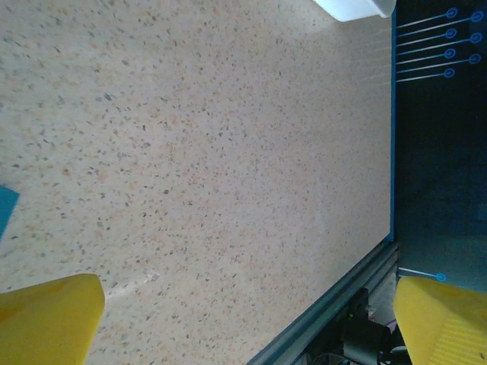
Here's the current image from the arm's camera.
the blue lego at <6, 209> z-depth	5 in
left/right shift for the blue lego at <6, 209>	left: 4 in
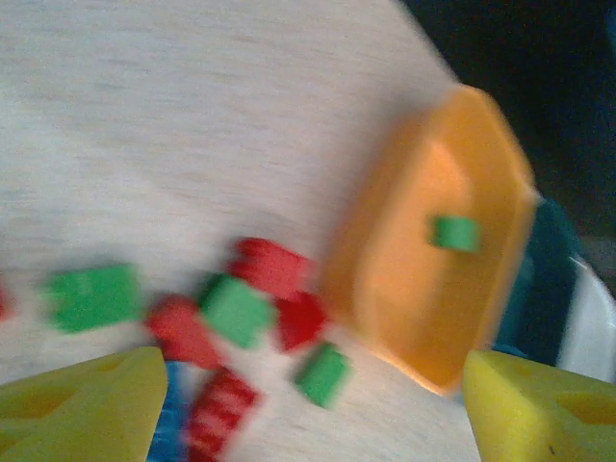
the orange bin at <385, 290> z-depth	13 in
